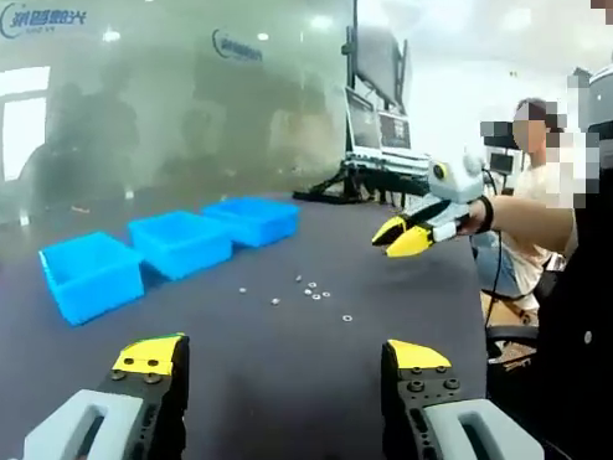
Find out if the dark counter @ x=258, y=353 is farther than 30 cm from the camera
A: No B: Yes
A: No
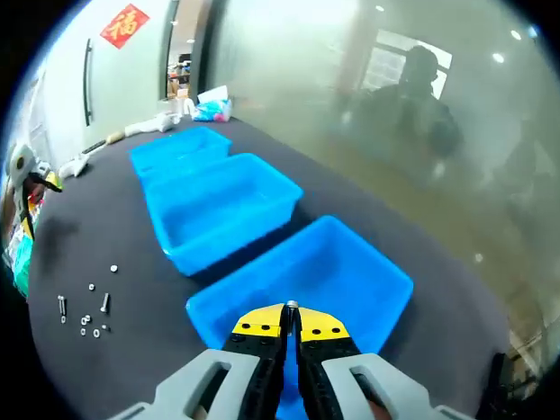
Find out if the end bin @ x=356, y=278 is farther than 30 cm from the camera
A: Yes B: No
B: No
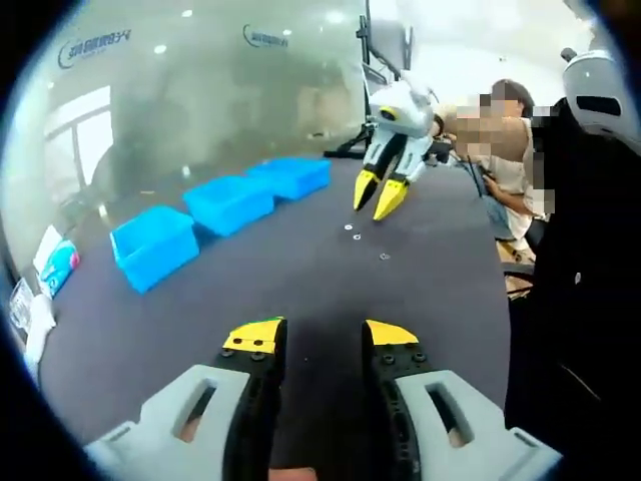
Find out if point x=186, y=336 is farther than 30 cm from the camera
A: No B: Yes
A: No
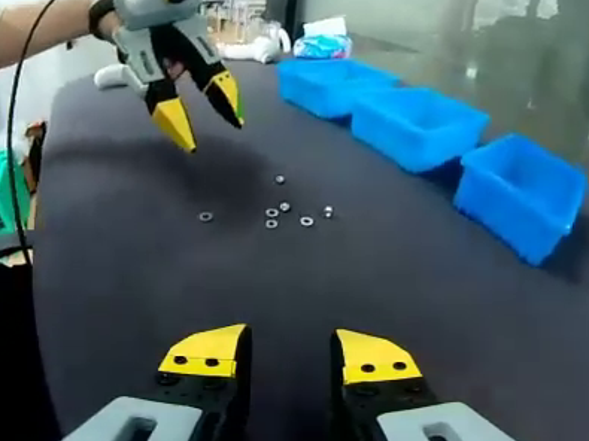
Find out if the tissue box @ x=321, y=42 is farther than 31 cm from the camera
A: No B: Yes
B: Yes
